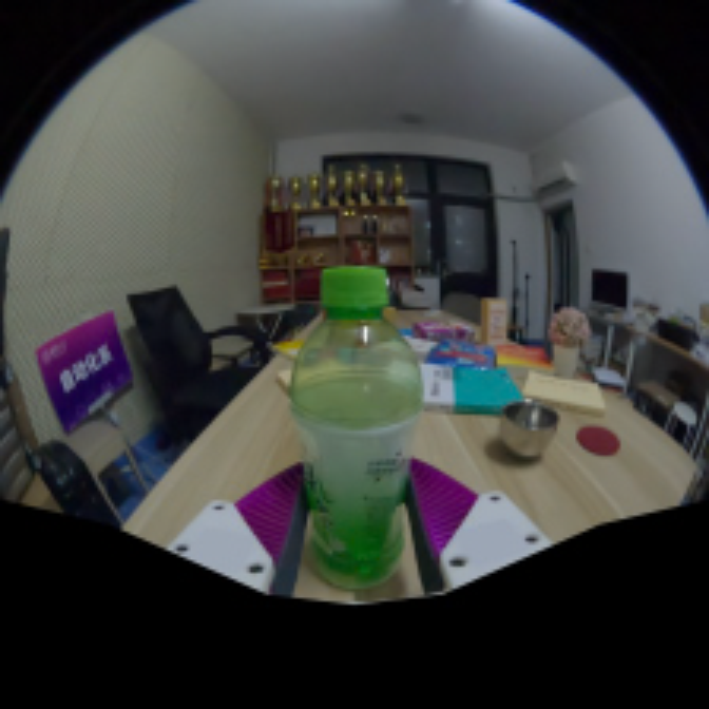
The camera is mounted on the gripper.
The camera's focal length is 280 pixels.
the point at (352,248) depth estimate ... 293.2 cm
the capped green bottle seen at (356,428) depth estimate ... 9.1 cm
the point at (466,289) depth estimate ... 325.5 cm
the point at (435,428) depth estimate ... 38.2 cm
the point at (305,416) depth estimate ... 9.7 cm
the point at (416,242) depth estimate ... 311.7 cm
